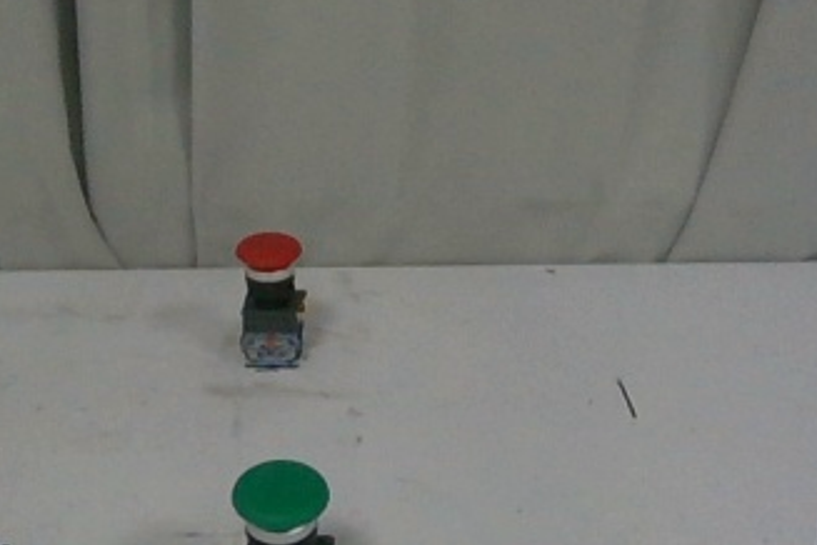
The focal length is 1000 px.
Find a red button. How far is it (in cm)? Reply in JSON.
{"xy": [266, 251], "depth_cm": 56.9}
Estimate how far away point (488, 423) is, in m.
0.55
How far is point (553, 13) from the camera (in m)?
0.58
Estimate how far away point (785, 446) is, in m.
0.53
